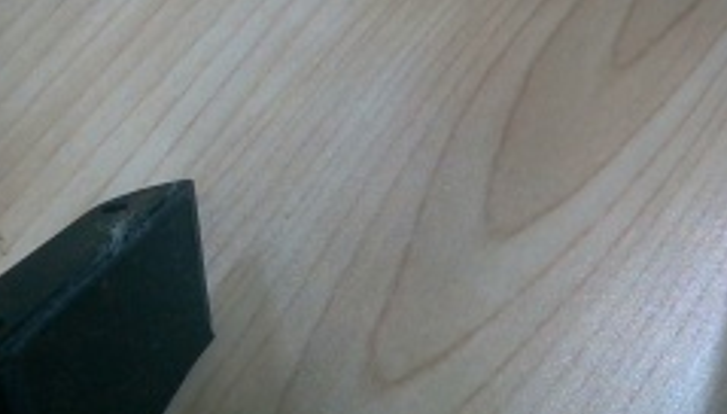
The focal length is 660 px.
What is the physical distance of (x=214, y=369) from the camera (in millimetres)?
98

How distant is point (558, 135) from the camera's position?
4.23 inches

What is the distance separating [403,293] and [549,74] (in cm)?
4.7

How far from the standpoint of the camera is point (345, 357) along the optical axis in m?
0.097

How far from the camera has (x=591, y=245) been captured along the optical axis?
99mm

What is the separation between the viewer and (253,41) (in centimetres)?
12.2

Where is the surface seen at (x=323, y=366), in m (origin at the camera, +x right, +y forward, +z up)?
(-0.005, 0.097, -0.023)

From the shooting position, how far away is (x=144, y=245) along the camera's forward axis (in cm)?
7.7

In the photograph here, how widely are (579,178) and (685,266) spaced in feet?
0.070

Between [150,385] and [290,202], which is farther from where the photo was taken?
[290,202]

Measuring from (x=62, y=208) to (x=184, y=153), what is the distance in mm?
20

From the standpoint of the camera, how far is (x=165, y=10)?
12.7 centimetres

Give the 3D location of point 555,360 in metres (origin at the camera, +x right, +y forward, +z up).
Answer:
(0.028, 0.093, -0.022)

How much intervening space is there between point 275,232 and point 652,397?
0.201 feet

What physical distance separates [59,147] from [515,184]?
7.6 centimetres

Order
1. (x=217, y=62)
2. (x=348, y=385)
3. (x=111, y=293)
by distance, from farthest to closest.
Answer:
1. (x=217, y=62)
2. (x=348, y=385)
3. (x=111, y=293)

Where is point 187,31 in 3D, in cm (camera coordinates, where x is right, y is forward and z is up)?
(-3.2, 12.4, 3.2)

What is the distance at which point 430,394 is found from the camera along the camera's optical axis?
0.306ft

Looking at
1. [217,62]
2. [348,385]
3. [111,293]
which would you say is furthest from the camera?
[217,62]

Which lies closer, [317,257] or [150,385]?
[150,385]

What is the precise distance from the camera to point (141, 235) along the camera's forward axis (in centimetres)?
7.7

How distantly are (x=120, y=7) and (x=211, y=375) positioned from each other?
0.237ft
